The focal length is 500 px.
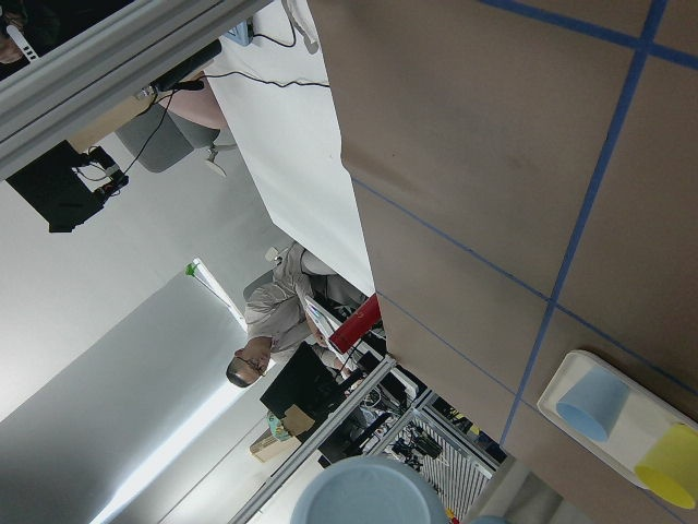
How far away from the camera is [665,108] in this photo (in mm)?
397

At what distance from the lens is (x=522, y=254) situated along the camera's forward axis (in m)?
0.679

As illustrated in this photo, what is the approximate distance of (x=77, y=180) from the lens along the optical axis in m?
1.192

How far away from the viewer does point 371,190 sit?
2.882ft

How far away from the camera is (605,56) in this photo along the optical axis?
0.404m

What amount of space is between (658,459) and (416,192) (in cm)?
48.3

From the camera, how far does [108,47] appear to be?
0.464 m

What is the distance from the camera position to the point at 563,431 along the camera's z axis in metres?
0.990

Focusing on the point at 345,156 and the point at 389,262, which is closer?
the point at 345,156

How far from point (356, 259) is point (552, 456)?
727 mm

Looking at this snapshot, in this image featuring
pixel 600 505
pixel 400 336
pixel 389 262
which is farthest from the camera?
pixel 400 336

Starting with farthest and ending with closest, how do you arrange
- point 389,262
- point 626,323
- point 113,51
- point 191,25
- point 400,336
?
point 400,336 → point 389,262 → point 626,323 → point 191,25 → point 113,51

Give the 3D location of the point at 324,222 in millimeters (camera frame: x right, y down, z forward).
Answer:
(-76, -112, 1482)

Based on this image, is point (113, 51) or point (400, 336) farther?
point (400, 336)

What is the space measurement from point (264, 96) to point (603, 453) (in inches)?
40.35

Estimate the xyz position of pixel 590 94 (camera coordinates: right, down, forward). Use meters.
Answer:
(0.209, -0.144, 0.438)

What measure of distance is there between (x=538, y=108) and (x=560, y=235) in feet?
0.559

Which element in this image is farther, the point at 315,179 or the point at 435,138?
the point at 315,179

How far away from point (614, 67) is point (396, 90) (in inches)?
11.10

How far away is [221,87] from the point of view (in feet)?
4.400

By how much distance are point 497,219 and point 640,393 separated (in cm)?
30.6

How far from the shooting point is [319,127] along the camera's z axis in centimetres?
109.6

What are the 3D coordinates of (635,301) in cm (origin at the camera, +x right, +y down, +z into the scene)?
(32.8, 4.8, 58.1)
